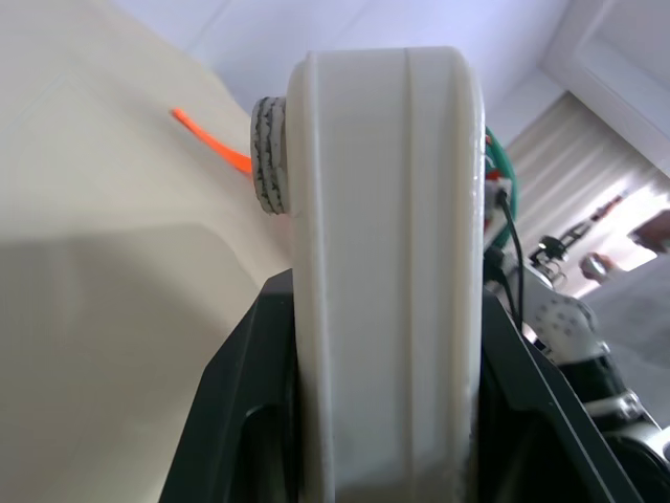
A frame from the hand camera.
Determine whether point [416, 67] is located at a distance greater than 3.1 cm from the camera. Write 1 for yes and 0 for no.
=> 1
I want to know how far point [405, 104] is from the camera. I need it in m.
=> 0.060 m
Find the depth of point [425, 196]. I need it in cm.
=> 6.0 cm
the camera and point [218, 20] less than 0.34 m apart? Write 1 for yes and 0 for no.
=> 0
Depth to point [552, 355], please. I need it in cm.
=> 38.2 cm
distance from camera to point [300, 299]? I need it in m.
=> 0.061 m
